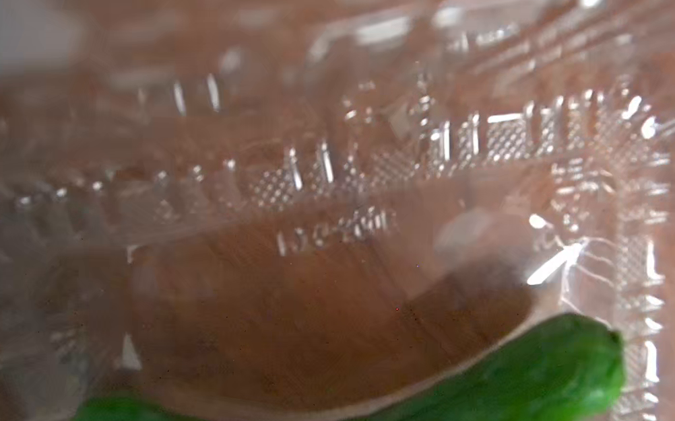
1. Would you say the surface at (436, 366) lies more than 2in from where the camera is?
Yes.
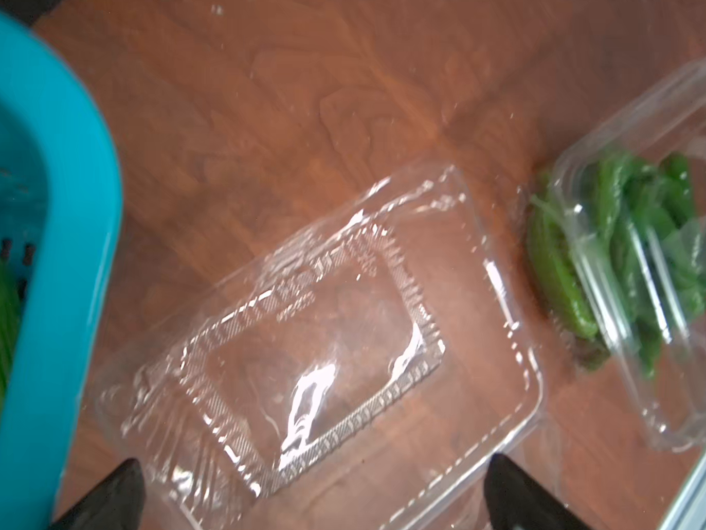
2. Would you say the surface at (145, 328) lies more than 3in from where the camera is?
Yes.
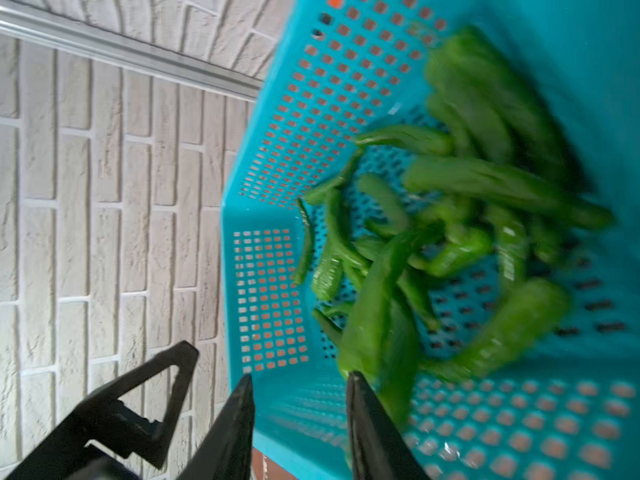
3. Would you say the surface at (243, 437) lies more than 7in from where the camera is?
No.
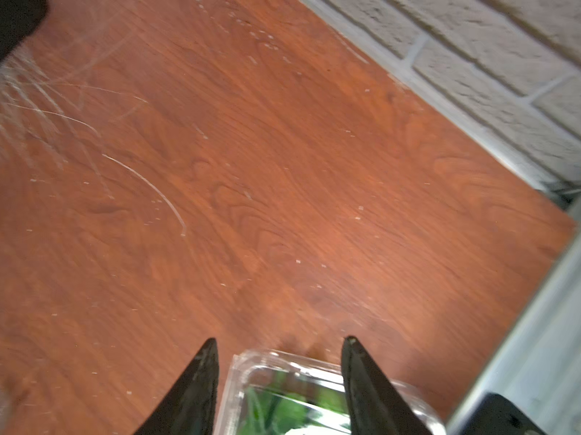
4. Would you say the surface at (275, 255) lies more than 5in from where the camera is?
Yes.
